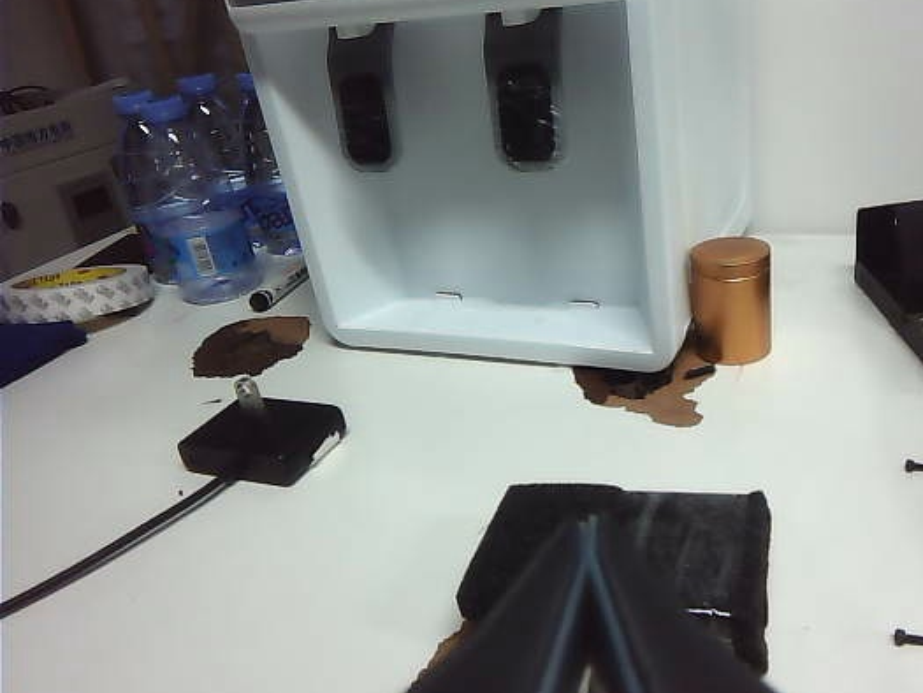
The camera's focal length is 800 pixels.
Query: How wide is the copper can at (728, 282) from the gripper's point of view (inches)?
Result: 1.7 in.
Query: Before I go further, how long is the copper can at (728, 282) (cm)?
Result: 7.4 cm.
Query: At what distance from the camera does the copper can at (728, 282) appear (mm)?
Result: 452 mm.
